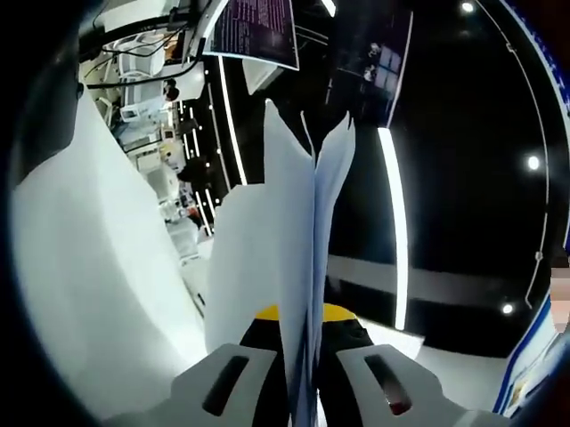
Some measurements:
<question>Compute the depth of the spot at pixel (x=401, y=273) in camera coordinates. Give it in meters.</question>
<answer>approximately 1.93 metres</answer>
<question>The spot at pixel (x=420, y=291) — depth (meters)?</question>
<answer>approximately 2.00 metres</answer>
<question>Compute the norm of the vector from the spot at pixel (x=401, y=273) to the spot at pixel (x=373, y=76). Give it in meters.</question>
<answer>approximately 2.09 metres</answer>
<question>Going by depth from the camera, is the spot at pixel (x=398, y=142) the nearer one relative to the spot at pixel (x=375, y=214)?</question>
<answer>yep</answer>
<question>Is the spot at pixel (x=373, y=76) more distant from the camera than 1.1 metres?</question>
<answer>nope</answer>
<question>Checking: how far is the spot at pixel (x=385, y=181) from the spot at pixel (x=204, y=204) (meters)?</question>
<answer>approximately 6.21 metres</answer>
